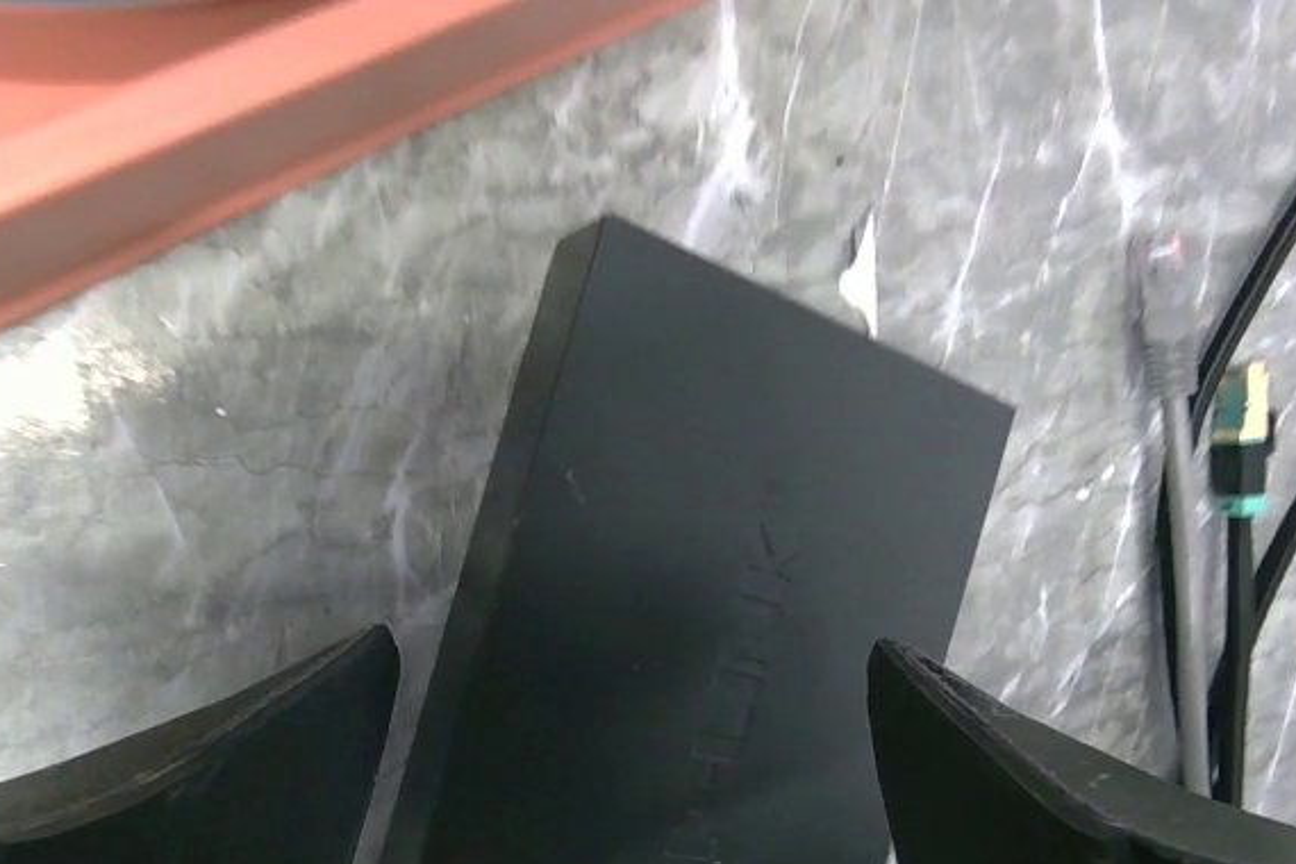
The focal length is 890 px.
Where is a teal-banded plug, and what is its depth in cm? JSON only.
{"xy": [1244, 421], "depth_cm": 24.7}
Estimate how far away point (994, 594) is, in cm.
22.7
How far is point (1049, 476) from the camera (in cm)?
23.1
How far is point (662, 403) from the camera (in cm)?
15.3
